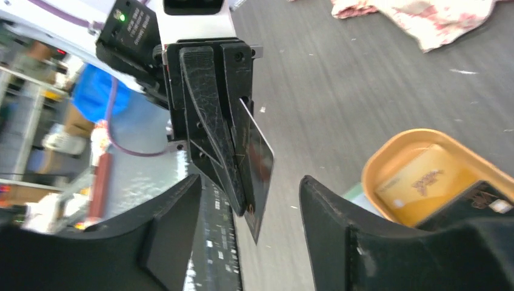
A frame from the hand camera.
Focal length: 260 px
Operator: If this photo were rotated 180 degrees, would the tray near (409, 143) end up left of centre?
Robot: yes
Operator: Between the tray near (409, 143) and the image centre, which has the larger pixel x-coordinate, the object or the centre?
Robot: the object
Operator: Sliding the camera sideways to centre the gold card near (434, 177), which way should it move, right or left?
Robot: right
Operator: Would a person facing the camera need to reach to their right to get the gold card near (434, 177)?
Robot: no
